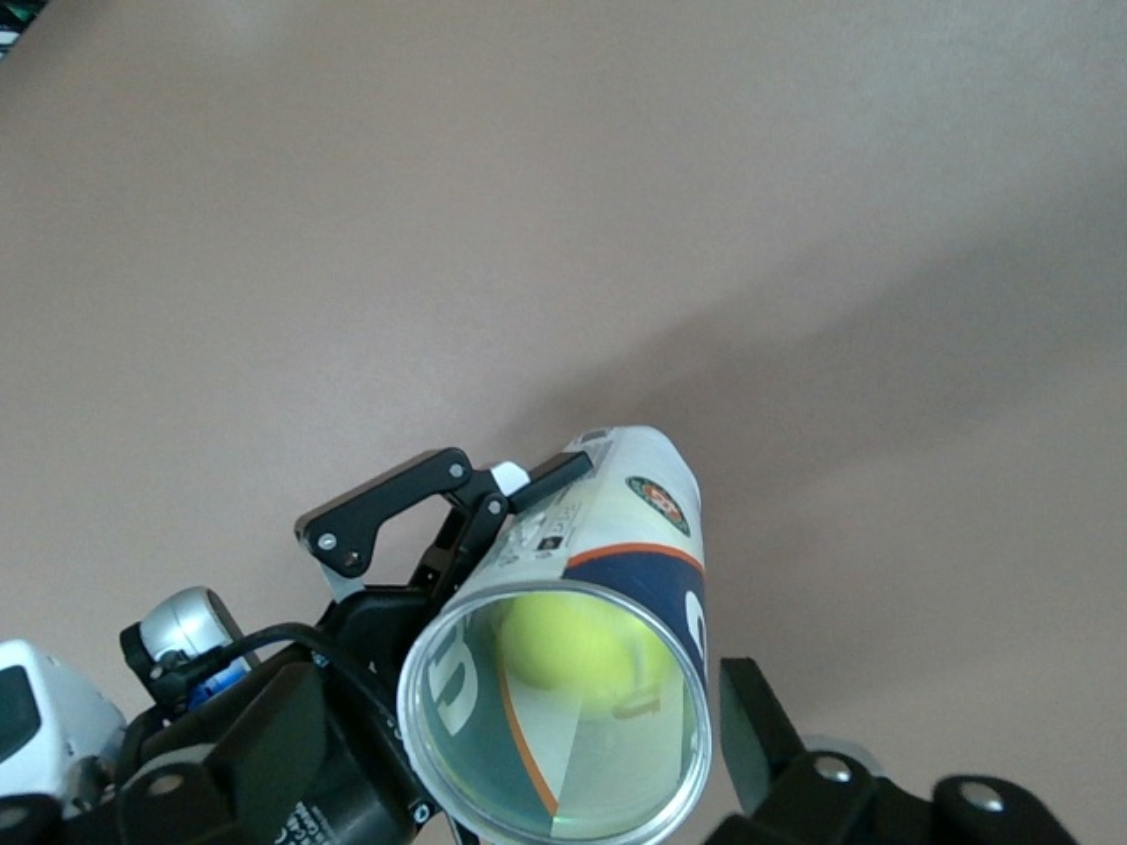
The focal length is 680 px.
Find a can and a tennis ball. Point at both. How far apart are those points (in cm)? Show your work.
Can: at (553, 687), depth ≈ 20.6 cm
Tennis ball: at (560, 641), depth ≈ 20.7 cm
Offset across the image ≈ 1.4 cm
Depth offset = 20.7 − 20.6 = 0.1 cm
Straight-line distance = √(offset across the image² + depth offset²) = √(1.4² + 0.1²) = 1.4 cm
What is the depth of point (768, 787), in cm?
11.3
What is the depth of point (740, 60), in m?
0.333
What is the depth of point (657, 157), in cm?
35.5
